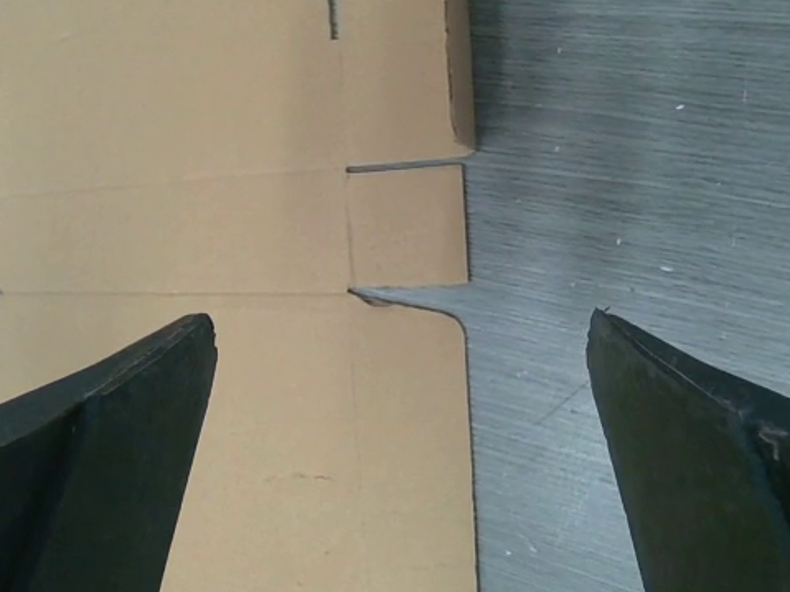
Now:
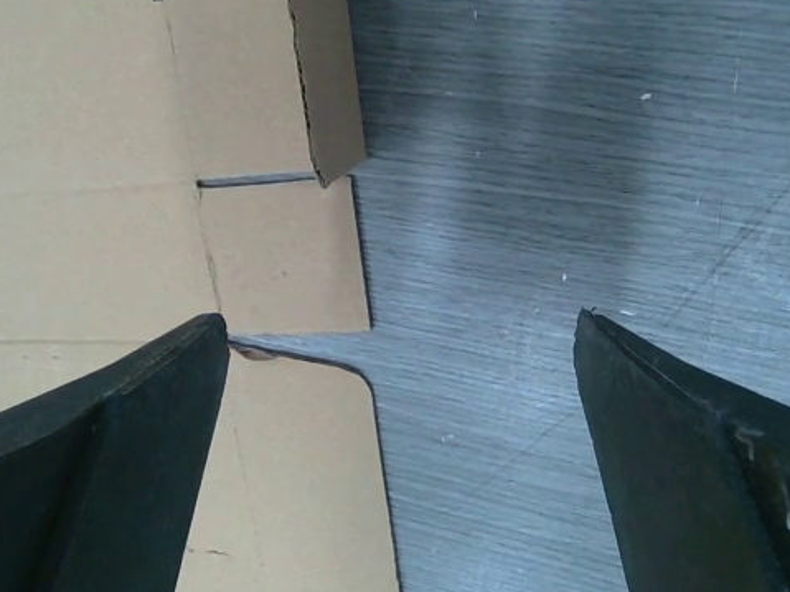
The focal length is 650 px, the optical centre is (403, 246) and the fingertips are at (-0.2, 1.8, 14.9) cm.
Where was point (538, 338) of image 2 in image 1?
[598, 290]
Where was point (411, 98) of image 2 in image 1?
[510, 108]
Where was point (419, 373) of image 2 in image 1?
[503, 319]
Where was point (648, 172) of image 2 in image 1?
[682, 161]
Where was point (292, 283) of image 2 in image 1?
[410, 246]
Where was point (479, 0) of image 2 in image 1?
[562, 41]
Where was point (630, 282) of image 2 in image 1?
[668, 245]
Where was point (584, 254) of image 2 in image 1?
[634, 223]
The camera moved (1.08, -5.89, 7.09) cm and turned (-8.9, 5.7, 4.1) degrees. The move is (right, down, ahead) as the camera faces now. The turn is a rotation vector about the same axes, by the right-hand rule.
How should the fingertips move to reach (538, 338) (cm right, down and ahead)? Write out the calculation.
Same point in image 1: (598, 290)
Lens distortion: small
With the camera's turn undone = (598, 290) rotated by (8.9, -5.7, -4.1) degrees = (529, 177)
Shift in y = 177 - 338 = -161 px
Pixels from centre = 177 - 246 = -69 px
Depth = (focal length * move down - pixels from centre * move ahead) / shift = (650 * (-5.89) - (-69) * 7.09) / (-161) = (-3828.5 - (-489.21)) / (-161) = -3339.29 / (-161) = 20.7 cm
Right of the camera = (x - centre x) * depth / focal length = (538 - 403) * 20.7 / 650 = 4.3 cm
Down from the camera = (y - centre y) * depth / focal length = (338 - 246) * 20.7 / 650 = 2.9 cm
Offset = (right, down, depth) - fingertips = (4.3, 2.9, 20.7) - (-0.2, 1.8, 14.9) = (4.5, 1.1, 5.8) cm
Between the fingers? no
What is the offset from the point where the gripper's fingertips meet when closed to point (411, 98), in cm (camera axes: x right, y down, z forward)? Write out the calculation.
Same point in image 1: (510, 108)
Lens distortion: small
With the camera's turn undone = (510, 108) rotated by (8.9, -5.7, -4.1) degrees = (434, -5)
Shift in y = -5 - 98 = -103 px
Pixels from centre = -5 - 246 = -251 px
Depth = (focal length * move down - pixels from centre * move ahead) / shift = (650 * (-5.89) - (-251) * 7.09) / (-103) = (-3828.5 - (-1779.59)) / (-103) = -2048.91 / (-103) = 19.9 cm
Right of the camera = (x - centre x) * depth / focal length = (411 - 403) * 19.9 / 650 = 0.2 cm
Down from the camera = (y - centre y) * depth / focal length = (98 - 246) * 19.9 / 650 = -4.5 cm
Offset = (right, down, depth) - fingertips = (0.2, -4.5, 19.9) - (-0.2, 1.8, 14.9) = (0.4, -6.3, 5.0) cm
Between the fingers? no
